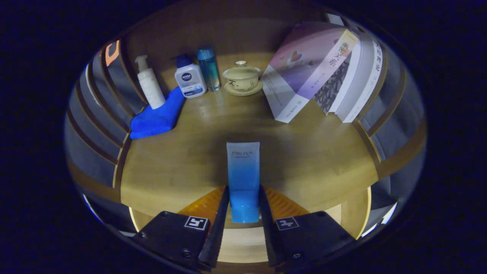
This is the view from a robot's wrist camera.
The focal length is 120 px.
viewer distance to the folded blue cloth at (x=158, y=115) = 20 centimetres
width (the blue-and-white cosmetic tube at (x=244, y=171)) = 3 centimetres
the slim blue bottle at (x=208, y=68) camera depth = 22 centimetres
